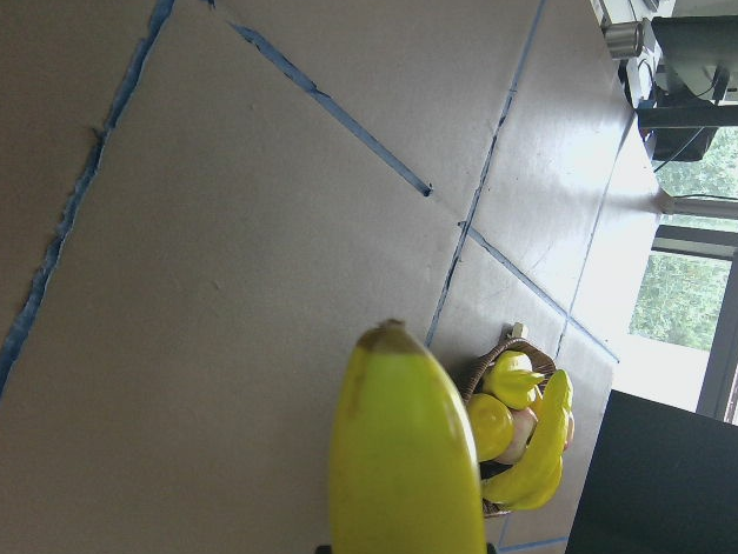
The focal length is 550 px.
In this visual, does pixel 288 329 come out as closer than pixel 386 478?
No

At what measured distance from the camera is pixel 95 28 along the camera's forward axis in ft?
0.960

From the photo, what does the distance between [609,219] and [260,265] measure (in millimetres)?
799

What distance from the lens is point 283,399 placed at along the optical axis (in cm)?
44.7

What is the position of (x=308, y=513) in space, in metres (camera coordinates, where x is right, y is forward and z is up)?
(-0.055, 0.496, -0.216)

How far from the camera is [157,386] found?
14.04 inches

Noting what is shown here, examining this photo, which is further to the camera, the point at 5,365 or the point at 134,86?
the point at 134,86

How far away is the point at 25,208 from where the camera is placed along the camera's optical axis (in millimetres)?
281

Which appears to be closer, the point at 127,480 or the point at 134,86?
the point at 134,86

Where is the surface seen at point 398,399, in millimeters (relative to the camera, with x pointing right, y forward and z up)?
(8, 144, -32)

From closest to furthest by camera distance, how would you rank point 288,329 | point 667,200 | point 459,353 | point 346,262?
1. point 288,329
2. point 346,262
3. point 459,353
4. point 667,200

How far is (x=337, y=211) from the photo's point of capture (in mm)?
458

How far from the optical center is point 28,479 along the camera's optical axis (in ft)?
1.000

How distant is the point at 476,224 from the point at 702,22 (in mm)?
583

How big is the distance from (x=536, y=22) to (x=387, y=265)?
0.376 m

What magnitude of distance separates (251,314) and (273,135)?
13.2cm

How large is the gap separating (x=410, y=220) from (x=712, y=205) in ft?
3.205

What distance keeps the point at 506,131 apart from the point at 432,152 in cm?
15.5

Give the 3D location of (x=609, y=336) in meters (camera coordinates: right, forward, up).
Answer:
(0.498, 1.136, -0.125)

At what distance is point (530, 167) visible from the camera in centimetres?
72.0

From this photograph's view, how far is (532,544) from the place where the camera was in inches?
38.93

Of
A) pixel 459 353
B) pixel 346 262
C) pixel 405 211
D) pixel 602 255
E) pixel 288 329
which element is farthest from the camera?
pixel 602 255

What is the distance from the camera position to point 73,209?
0.299 meters
